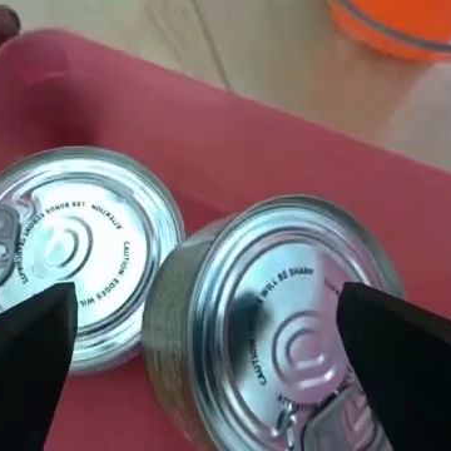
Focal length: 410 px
The pink tray located at (139, 113) lies roughly 7.9 cm from the fingertips.
